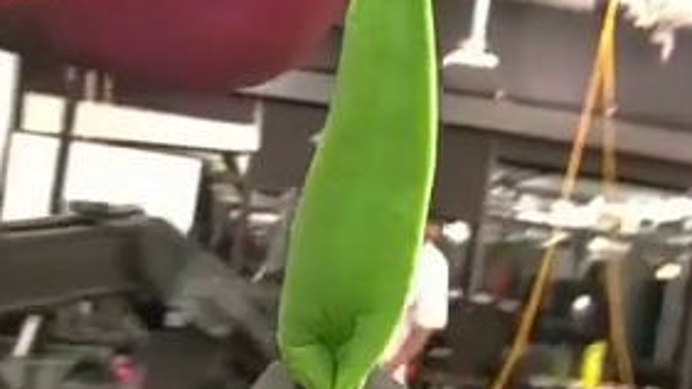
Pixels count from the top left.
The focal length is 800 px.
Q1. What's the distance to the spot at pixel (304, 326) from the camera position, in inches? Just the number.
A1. 4

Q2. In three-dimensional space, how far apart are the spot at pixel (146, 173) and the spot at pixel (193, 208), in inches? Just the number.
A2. 13

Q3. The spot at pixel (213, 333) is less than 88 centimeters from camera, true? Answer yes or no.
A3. yes

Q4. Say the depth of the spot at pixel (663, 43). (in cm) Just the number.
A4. 483

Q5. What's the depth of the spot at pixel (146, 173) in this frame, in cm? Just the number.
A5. 462

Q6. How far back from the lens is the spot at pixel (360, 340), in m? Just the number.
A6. 0.09

